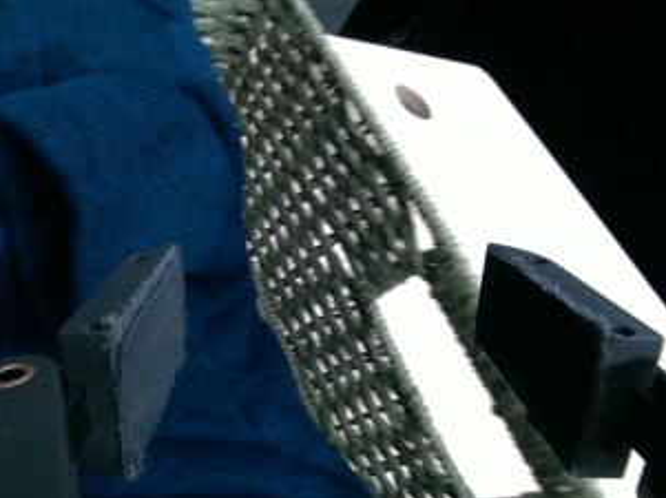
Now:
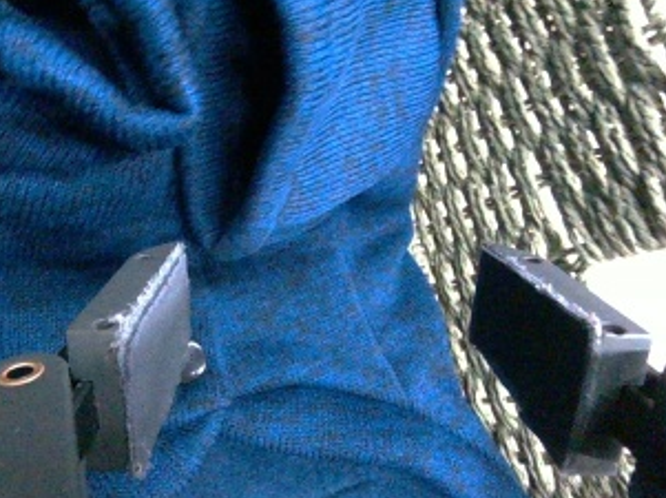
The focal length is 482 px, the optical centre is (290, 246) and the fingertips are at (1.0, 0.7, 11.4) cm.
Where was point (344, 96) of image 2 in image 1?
[147, 203]
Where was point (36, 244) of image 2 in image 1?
out of view
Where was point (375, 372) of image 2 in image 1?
[225, 419]
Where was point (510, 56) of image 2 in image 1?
[296, 148]
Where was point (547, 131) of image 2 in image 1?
[329, 201]
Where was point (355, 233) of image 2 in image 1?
[201, 305]
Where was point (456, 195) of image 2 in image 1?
[286, 260]
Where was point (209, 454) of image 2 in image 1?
out of view
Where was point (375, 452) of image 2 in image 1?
[217, 484]
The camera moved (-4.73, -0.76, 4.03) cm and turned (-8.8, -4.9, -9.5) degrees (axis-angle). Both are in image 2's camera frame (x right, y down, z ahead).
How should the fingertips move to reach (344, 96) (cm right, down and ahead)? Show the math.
Match in image 1: (147, 203)
Lens distortion: small
With the camera's turn undone = (147, 203) rotated by (8.8, 4.9, 9.5) degrees = (202, 109)
Disparity in x = 202 - 344 = -142 px
Pixels from centre = 202 - 290 = -88 px
Depth = (focal length * move right - pixels from centre * move ahead) / disparity = (482 * (-4.73) - (-88) * 4.03) / (-142) = (-2279.86 - (-354.64)) / (-142) = -1925.22 / (-142) = 13.6 cm
Right of the camera = (x - centre x) * depth / focal length = (344 - 290) * 13.6 / 482 = 1.5 cm
Down from the camera = (y - centre y) * depth / focal length = (96 - 246) * 13.6 / 482 = -4.2 cm
From the fingertips = (right, down, depth) - fingertips = (1.5, -4.2, 13.6) - (1.0, 0.7, 11.4) = (0.5, -4.9, 2.2) cm
Is that point where the fingertips would close? no
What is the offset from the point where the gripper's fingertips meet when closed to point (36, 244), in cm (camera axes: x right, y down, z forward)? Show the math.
Match in image 1: out of view, so can't triangulate
Depth ~ 12.3 cm
Right of the camera = (x - centre x) * depth / focal length = (36 - 290) * 12.3 / 482 = -6.5 cm
Down from the camera = (y - centre y) * depth / focal length = (244 - 246) * 12.3 / 482 = -0.1 cm
From the fingertips = (right, down, depth) - fingertips = (-6.5, -0.1, 12.3) - (1.0, 0.7, 11.4) = (-7.5, -0.8, 0.9) cm
Is that point where the fingertips would close? no
